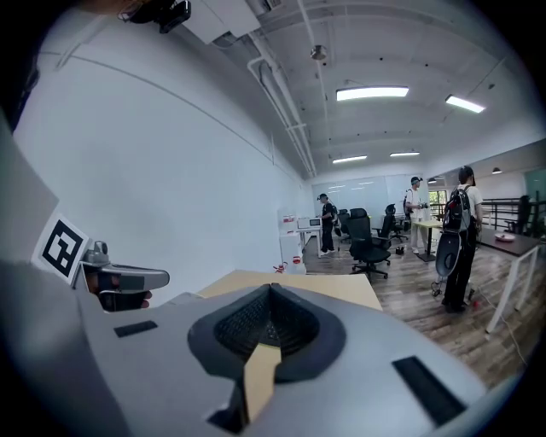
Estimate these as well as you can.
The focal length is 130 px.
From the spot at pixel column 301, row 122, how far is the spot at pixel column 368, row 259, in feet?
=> 7.8 feet.
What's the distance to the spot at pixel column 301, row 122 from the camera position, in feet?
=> 6.0 feet.
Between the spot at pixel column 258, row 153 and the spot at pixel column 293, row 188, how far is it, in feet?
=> 5.9 feet.
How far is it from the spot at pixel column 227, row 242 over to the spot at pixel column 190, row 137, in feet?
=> 2.7 feet.
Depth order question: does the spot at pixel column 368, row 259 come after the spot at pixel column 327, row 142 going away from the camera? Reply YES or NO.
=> NO.
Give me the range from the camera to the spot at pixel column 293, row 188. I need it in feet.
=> 10.8 feet.
